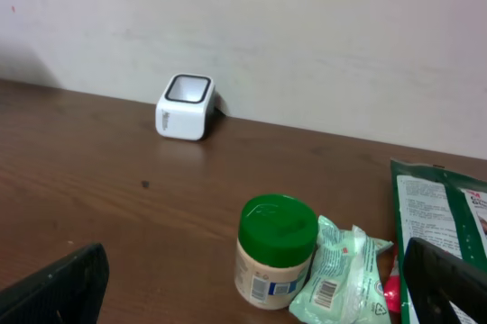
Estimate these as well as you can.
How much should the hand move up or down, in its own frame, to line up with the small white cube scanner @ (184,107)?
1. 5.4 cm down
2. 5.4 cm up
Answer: 1
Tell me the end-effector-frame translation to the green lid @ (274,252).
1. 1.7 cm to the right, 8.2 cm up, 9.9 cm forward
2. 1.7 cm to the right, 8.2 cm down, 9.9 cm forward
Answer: 2
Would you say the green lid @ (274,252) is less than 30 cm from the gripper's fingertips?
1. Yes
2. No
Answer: 1
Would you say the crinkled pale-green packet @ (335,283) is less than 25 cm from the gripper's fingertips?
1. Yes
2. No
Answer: 1
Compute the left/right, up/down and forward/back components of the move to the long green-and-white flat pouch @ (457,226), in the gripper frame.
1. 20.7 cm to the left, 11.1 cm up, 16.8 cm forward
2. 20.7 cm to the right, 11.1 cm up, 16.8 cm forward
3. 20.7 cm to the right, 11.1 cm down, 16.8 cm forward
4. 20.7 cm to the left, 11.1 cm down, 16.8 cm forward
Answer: 3
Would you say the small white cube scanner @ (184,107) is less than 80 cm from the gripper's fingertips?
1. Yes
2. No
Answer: 1
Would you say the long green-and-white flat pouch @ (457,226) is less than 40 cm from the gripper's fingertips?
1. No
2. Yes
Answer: 2
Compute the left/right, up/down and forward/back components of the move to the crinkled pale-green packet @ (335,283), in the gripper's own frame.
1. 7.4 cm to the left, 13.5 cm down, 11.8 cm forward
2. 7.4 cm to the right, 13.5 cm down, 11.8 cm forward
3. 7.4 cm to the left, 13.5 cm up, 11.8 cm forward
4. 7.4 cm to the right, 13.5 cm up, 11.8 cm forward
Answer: 2
